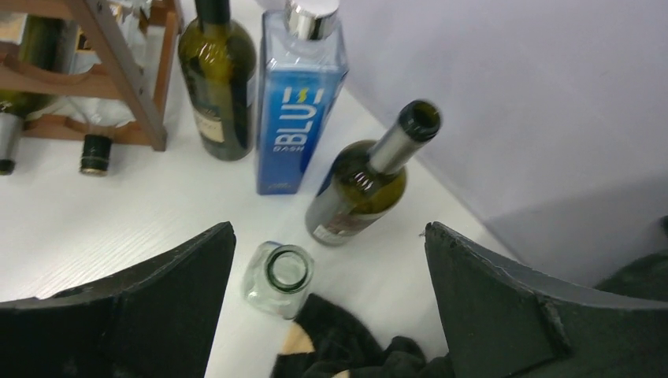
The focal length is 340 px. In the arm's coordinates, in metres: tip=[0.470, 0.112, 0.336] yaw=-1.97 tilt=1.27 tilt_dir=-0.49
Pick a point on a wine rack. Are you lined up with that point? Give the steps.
Wine rack: pixel (112, 80)
Going straight down, the gripper lands at: (301, 256)
Error right in the image ≈ -0.177 m
Error up in the image ≈ 0.184 m
Image right, in the arm's axes = (cos(yaw), sin(yaw)) = (cos(-1.97), sin(-1.97)) = (-0.389, -0.921)
Image up, in the arm's axes = (-sin(yaw), cos(yaw)) = (0.921, -0.389)
Move = error right · image right + error up · image up = -0.177 · (-0.389, -0.921) + 0.184 · (0.921, -0.389) = (0.238, 0.091) m
New position = tip + move = (0.470, 0.112) + (0.238, 0.091) = (0.708, 0.203) m
Distance to move = √(0.238² + 0.091²) = 0.255 m
Lined up (within 0.02 m)? 0.255 ≥ 0.02, so no
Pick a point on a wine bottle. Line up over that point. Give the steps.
Wine bottle: pixel (217, 49)
Going straight down, the gripper lands at: (301, 256)
Error right in the image ≈ -0.075 m
Error up in the image ≈ 0.189 m
Image right, in the arm's axes = (cos(yaw), sin(yaw)) = (cos(-1.97), sin(-1.97)) = (-0.389, -0.921)
Image up, in the arm's axes = (-sin(yaw), cos(yaw)) = (0.921, -0.389)
Move = error right · image right + error up · image up = -0.075 · (-0.389, -0.921) + 0.189 · (0.921, -0.389) = (0.203, -0.004) m
New position = tip + move = (0.470, 0.112) + (0.203, -0.004) = (0.673, 0.108) m
Distance to move = √(0.203² + (-0.004)²) = 0.203 m
Lined up before the move (within 0.02 m)? 0.203 ≥ 0.02, so no
